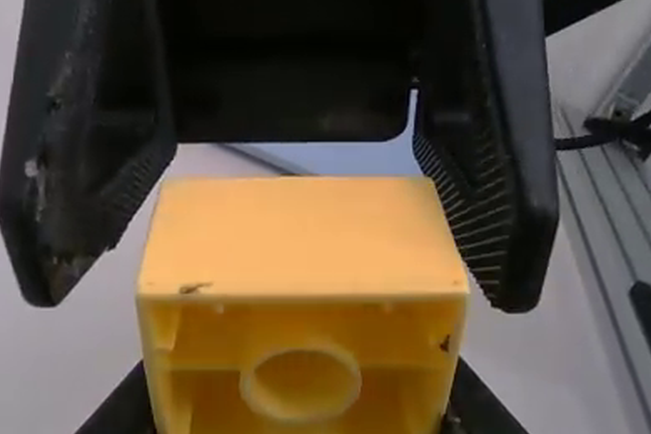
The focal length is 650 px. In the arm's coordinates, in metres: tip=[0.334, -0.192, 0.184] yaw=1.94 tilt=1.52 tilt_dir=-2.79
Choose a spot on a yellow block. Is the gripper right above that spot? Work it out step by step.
Yellow block: at (306, 236)
Spot straight below the gripper: (298, 376)
Gap right in the image ≈ -0.010 m
Gap up in the image ≈ -0.008 m (as if seen from straight overhead; perspective puts the point's pixel above the landing spot)
Image right, in the arm's axes = (cos(yaw), sin(yaw)) = (cos(1.94), sin(1.94)) = (-0.361, 0.933)
Image up, in the arm's axes = (-sin(yaw), cos(yaw)) = (-0.933, -0.361)
Move = gap right × image right + gap up × image up = -0.010 × (-0.361, 0.933) + (-0.008) × (-0.933, -0.361) = (0.011, -0.006) m
Target = tip + move = (0.334, -0.192) + (0.011, -0.006) = (0.345, -0.198) m
Length of the move = √(0.011² + (-0.006)²) = 0.013 m
Lined up (within 0.02 m)? 0.013 < 0.02, so yes
